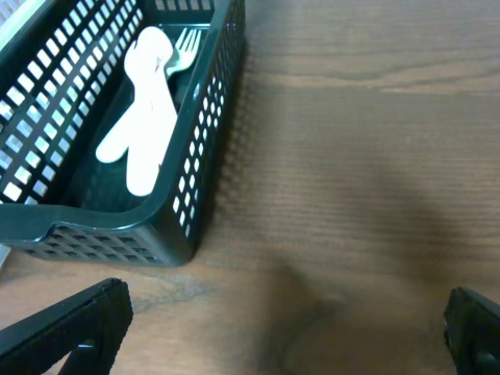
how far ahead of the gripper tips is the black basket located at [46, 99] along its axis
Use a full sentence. Measured along the approach axis, the fingertips are short of the black basket located at [46, 99] by 15.6 cm.
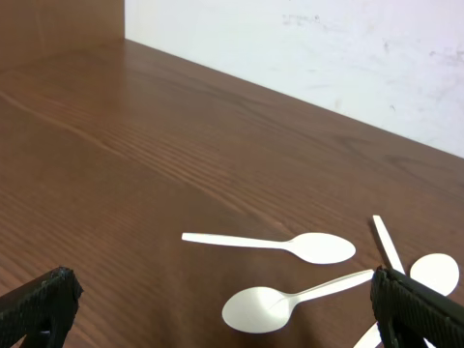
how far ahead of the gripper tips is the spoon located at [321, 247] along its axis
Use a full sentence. Measured along the approach axis, the fingertips are short of the spoon located at [321, 247] by 17.7 cm.
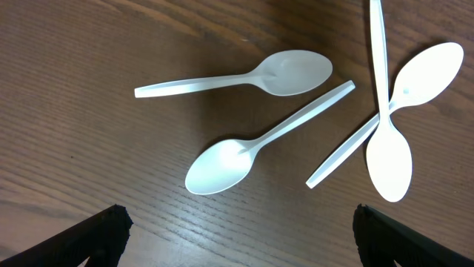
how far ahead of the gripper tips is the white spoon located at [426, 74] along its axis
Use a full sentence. Measured along the approach axis, the fingertips are short of the white spoon located at [426, 74] by 13.4 cm.
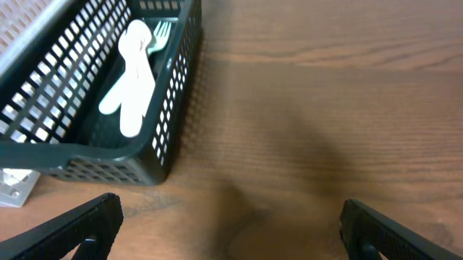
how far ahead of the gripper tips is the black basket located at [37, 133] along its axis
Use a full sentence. Measured along the approach axis, the fingertips are short of the black basket located at [37, 133] by 10.5 cm.
